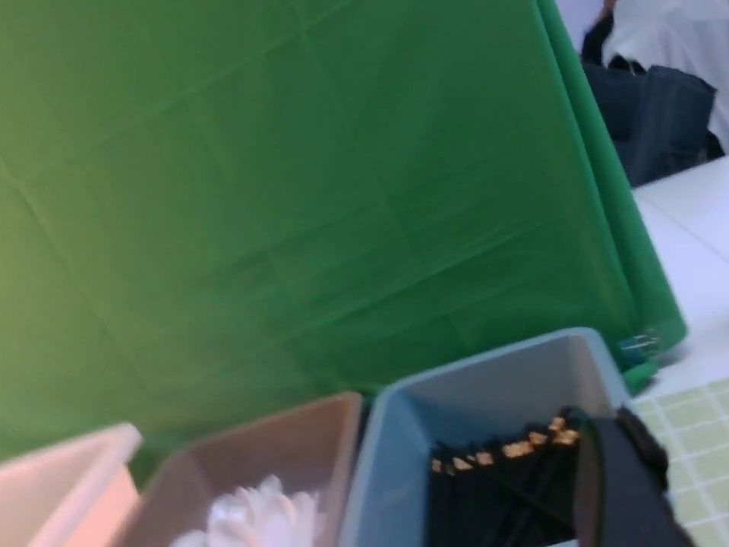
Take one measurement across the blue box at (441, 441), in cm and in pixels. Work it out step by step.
Real size ≈ 27.9 cm
Edge pixels: (347, 507), (597, 333)
Apparent size = √((597 - 347)² + (507 - 333)²) = 305 px
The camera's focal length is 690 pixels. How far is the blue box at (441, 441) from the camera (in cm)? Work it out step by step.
Distance = focal length × real size / apparent size = 690 × 27.9 / 305 = 63.1 cm
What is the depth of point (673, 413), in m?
0.654
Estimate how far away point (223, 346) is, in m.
0.741
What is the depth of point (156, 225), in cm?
69.1
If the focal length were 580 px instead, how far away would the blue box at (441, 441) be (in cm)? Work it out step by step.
Distance = focal length × real size / apparent size = 580 × 27.9 / 305 = 53.1 cm
